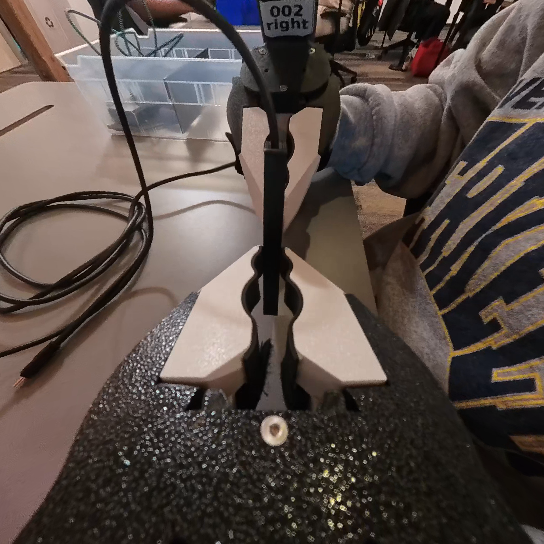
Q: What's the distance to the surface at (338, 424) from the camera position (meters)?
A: ~0.051 meters
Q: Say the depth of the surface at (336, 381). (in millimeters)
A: ~64 millimeters
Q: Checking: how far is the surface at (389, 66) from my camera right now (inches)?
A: ~124.9 inches
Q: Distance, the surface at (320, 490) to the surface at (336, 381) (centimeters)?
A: ~2.6 centimeters
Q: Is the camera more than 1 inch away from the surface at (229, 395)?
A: yep
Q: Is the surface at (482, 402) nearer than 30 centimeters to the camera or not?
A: yep
